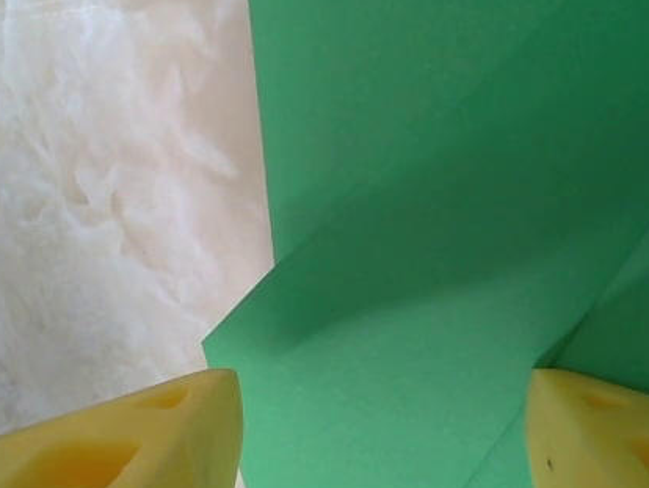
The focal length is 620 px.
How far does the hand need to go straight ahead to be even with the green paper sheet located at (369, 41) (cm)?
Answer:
2.2 centimetres
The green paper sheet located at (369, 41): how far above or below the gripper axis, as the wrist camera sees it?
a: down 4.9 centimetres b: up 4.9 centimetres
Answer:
b
